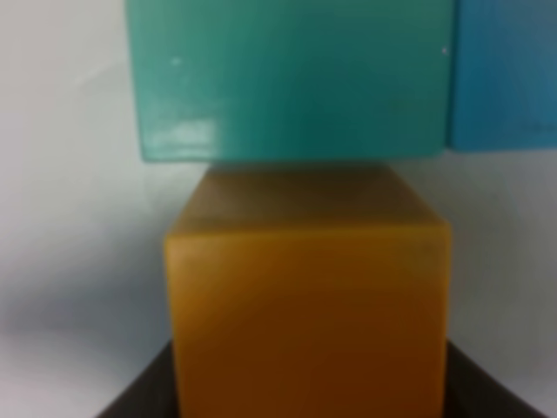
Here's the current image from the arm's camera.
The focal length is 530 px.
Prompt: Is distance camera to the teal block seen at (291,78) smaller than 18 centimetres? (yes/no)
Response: yes

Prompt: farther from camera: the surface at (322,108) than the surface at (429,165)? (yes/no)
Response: no

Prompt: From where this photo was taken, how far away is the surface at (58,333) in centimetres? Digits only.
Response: 11.4

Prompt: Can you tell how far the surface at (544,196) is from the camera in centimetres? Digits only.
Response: 10.6

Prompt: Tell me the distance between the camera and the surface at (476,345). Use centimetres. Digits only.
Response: 10.7

